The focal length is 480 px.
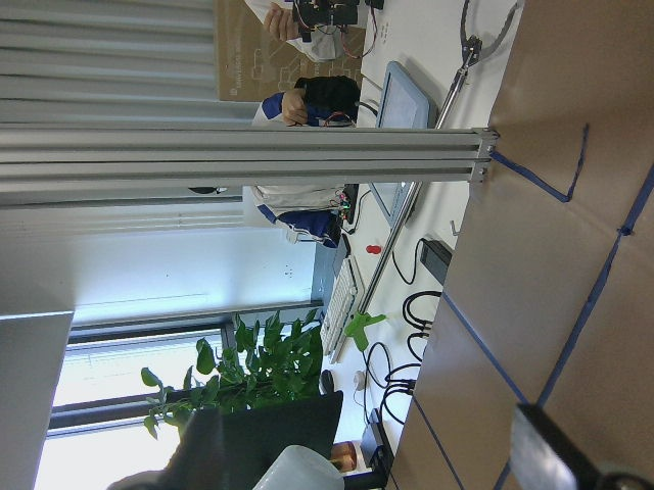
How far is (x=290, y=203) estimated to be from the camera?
66.64 inches

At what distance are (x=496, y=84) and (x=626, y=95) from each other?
0.309 meters

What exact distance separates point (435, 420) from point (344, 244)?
69.5cm

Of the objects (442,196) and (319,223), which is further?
(319,223)

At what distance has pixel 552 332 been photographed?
530 millimetres

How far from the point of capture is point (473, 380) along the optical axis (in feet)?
2.248

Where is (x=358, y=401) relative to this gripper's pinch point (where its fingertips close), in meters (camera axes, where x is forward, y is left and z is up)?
(1.238, -0.074, -0.404)

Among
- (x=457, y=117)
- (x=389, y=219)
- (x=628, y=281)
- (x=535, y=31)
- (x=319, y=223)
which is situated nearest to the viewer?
(x=628, y=281)

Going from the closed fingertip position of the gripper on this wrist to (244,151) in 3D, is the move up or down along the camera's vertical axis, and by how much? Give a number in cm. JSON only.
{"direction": "up", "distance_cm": 15.8}

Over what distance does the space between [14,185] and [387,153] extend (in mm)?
395

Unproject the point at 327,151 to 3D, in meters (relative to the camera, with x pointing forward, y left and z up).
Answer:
(0.538, 0.002, 0.106)

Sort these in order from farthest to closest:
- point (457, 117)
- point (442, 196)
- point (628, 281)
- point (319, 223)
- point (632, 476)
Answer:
point (319, 223)
point (442, 196)
point (457, 117)
point (628, 281)
point (632, 476)

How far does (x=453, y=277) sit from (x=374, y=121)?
0.567 metres

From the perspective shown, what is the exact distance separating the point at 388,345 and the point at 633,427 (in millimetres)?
739

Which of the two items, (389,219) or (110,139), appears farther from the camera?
(389,219)

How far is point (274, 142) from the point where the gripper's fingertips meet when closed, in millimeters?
401

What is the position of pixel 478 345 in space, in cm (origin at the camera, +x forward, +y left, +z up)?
(66.9, -21.0, -14.2)

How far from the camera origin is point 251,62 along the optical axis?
2.792 m

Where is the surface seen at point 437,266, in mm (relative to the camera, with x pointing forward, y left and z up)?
(855, -195, -40)

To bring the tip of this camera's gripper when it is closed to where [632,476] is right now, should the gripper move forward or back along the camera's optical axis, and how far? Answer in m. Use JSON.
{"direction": "back", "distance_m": 0.057}

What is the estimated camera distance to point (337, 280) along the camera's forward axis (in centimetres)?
143.5

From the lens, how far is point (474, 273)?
0.665 metres

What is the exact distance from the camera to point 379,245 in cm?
118.5

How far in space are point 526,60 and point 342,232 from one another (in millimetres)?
942

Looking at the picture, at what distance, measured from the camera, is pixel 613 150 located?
44.1cm

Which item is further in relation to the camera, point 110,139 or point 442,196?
point 442,196

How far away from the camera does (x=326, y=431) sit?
45.21 inches
